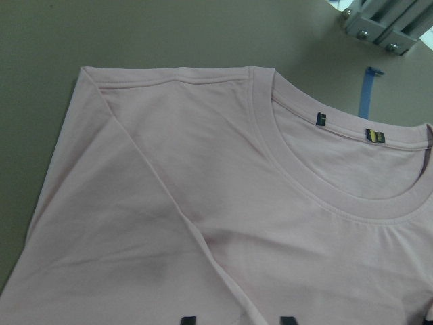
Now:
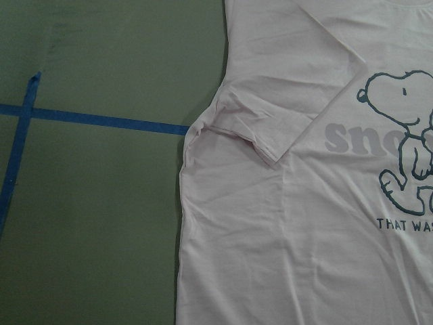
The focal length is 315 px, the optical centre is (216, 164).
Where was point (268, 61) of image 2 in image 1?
[89, 308]
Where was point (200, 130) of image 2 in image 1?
out of view
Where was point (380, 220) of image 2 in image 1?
out of view
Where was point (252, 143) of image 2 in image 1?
out of view
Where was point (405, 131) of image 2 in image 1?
out of view
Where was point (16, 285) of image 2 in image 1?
out of view
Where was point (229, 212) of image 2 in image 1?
out of view
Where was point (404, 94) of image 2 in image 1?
out of view
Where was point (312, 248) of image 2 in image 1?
out of view
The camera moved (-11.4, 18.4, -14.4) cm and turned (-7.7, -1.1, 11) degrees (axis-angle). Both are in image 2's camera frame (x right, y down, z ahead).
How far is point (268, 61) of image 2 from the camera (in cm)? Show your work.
Match in image 1: (89, 308)
Lens distortion: small
Corrected for the turn = (89, 308) rotated by (7.7, 1.1, -11) degrees = (127, 278)
Parallax in y = 278 - 61 = 217 px
Pixels from centre = 278 - 164 = 114 px
Depth = (focal length * move down - pixels from centre * move ahead) / parallax = (315 * 18.4 - 114 * (-14.4)) / 217 = (5796 - (-1641.6)) / 217 = 7437.6 / 217 = 34.3 cm
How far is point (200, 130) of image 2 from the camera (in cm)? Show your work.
Match in image 1: out of view, so can't triangulate
Estimated depth: about 30.8 cm
